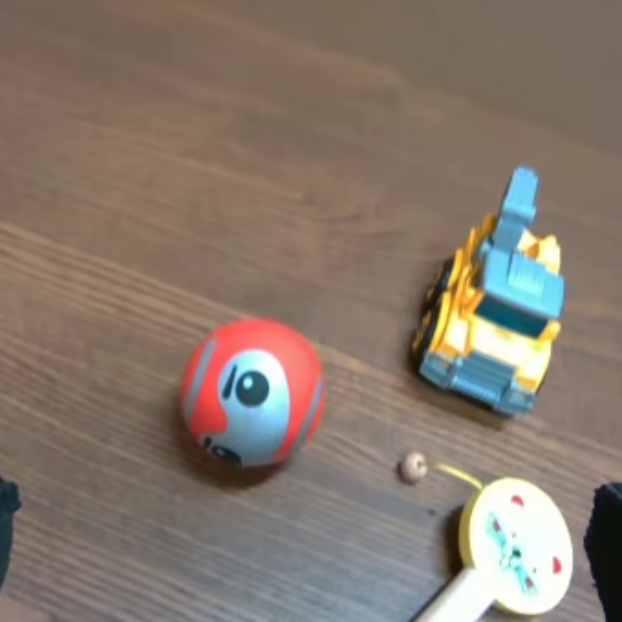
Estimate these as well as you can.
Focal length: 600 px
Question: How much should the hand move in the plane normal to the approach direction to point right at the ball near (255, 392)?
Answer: Left: 1.7 cm, down: 5.5 cm

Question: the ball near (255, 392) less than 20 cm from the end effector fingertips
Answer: Yes

